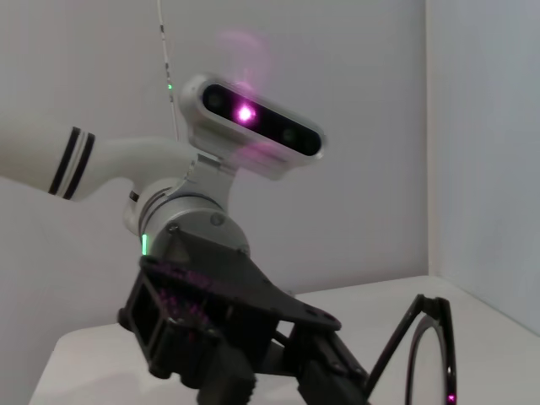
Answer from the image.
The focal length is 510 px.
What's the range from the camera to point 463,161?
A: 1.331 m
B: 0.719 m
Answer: B
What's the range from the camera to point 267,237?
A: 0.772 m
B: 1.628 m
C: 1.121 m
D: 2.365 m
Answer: A
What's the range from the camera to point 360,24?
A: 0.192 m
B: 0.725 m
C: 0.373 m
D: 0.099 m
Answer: B
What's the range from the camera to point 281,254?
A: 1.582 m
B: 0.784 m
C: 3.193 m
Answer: B
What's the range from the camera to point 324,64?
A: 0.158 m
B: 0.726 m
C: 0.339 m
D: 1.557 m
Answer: B
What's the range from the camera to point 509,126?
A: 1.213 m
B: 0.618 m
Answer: B
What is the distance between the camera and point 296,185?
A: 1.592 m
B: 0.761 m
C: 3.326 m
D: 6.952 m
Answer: B
